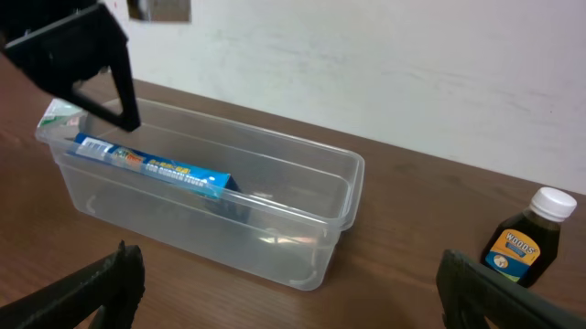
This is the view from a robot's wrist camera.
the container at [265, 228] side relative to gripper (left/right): left
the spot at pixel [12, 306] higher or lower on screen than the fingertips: lower
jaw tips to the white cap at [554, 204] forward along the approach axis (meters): 0.157
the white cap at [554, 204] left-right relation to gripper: right
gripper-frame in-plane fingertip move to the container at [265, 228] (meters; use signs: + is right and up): -0.020, -0.077
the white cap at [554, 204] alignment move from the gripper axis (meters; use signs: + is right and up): 0.238, -0.074
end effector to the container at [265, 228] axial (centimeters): 12.4
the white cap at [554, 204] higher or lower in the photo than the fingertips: higher
